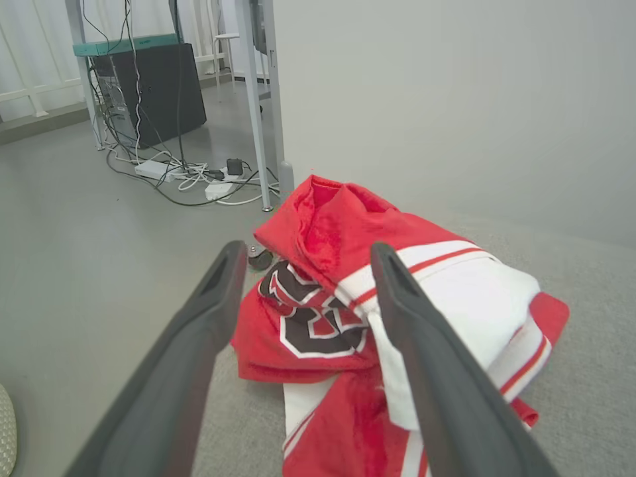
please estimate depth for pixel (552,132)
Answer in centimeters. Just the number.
54.8
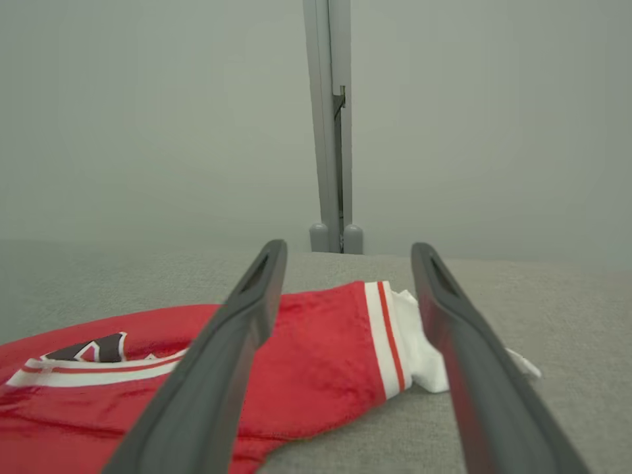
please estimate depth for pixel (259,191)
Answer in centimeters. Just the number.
65.3
